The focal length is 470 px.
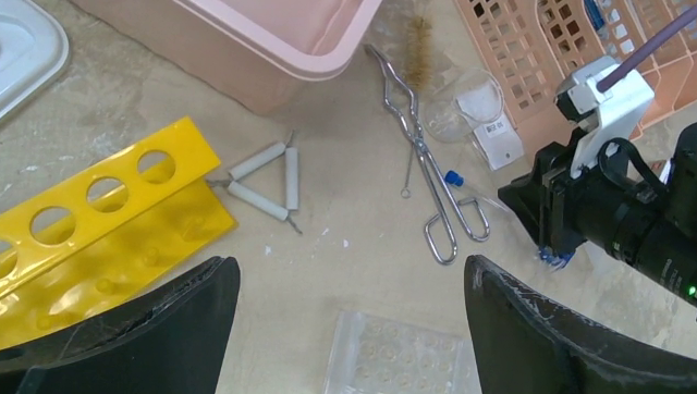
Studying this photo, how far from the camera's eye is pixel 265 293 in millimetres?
394

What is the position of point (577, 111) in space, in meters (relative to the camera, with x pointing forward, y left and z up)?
(0.307, -0.156, 0.058)

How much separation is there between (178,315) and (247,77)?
27.6cm

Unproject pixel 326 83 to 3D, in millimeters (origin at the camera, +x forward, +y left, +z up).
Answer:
(456, 21, 111)

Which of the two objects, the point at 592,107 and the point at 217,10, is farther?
the point at 592,107

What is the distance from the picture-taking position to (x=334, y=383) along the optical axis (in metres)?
0.399

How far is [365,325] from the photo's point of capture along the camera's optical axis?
41.9 centimetres

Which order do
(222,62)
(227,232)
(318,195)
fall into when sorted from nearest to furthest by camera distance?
(222,62) → (227,232) → (318,195)

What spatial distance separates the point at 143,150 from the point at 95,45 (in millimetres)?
154

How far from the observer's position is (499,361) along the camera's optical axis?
0.107 metres

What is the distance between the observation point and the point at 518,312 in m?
0.094

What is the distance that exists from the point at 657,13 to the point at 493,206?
36.6 centimetres

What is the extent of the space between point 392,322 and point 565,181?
0.197 meters

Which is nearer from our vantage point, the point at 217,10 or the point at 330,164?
the point at 217,10

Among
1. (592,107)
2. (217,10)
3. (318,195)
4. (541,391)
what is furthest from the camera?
(318,195)

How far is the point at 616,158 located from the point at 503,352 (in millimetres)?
293

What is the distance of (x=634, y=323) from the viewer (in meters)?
0.547

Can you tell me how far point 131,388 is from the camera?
0.084 metres

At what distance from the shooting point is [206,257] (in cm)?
38.3

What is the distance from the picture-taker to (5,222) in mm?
260

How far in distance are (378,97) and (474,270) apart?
365 mm

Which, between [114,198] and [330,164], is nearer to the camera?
[114,198]

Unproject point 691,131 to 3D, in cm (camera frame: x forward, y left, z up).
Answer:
(25.5, -19.7, 3.8)
